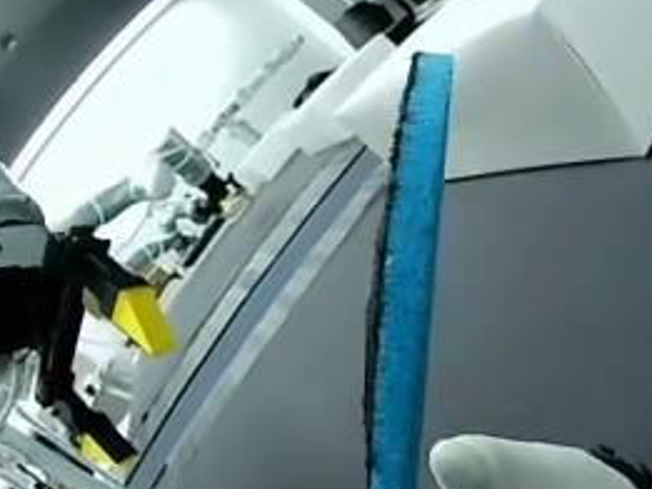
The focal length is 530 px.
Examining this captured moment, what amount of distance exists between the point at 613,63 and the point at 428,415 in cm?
29.0

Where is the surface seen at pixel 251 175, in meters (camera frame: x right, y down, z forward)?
(-0.355, -0.334, 2.474)

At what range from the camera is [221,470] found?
1.957 ft

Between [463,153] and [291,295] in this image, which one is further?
[291,295]

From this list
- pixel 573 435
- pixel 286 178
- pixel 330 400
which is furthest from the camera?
pixel 286 178

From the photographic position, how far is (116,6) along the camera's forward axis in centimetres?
420.5

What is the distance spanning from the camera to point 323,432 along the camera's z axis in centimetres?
44.6

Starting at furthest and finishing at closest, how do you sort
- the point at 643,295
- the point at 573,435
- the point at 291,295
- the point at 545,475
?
the point at 291,295 > the point at 643,295 > the point at 573,435 > the point at 545,475

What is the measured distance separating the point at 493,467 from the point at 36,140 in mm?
4866

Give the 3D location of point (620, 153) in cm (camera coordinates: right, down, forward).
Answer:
(21.9, -8.2, 35.6)

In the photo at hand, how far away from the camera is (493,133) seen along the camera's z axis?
1.513 ft

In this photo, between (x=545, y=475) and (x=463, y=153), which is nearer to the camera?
(x=545, y=475)

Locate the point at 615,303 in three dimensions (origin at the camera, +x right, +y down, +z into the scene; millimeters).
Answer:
(167, 27, 271)

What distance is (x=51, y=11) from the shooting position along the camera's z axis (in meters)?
4.015

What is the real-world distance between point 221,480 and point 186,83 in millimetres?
4448

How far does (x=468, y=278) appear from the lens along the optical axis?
0.424 m

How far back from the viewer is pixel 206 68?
4537mm

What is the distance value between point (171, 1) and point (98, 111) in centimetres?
120.6

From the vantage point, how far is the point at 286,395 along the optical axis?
0.572 m

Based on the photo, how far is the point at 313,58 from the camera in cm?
464.7

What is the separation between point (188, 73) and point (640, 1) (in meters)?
4.634

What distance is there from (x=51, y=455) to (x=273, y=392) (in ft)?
5.150

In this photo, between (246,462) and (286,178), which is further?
(286,178)
